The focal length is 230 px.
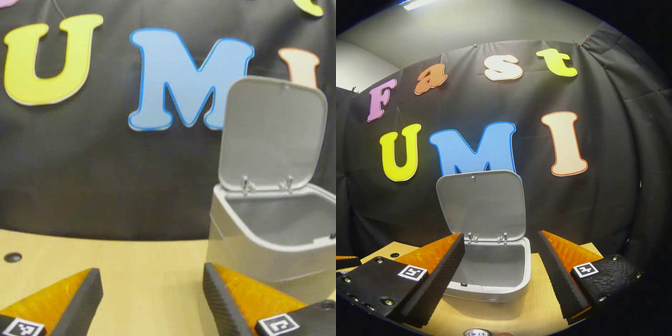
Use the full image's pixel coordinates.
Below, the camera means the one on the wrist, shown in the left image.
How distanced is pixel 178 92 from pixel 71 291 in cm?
55.0

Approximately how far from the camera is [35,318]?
6.6 cm

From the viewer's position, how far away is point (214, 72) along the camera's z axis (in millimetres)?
560

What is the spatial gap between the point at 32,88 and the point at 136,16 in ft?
1.212

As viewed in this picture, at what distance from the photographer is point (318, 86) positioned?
0.657 metres

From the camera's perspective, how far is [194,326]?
1.106ft

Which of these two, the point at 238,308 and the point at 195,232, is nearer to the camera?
the point at 238,308

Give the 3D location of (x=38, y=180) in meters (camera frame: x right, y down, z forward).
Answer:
(-0.343, 0.038, 0.540)

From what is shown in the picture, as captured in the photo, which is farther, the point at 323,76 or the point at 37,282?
the point at 323,76

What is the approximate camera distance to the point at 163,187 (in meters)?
0.608

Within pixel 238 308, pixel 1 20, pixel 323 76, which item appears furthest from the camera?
pixel 323 76

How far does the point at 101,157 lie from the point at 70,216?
0.707ft

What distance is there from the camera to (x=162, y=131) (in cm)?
57.5

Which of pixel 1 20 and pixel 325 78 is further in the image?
pixel 325 78

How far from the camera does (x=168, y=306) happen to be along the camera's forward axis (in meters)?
0.389

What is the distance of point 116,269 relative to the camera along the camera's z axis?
0.498m

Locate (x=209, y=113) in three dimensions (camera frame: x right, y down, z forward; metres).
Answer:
(0.112, -0.163, 0.583)

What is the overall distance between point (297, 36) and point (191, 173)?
68.5 centimetres

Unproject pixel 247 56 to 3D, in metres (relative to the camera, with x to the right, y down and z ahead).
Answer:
(0.242, -0.370, 0.572)

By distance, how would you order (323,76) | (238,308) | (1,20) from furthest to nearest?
(323,76) → (1,20) → (238,308)

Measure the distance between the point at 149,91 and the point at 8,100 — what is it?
0.382m

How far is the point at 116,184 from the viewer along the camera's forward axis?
583mm

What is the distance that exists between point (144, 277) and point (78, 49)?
67.1 centimetres
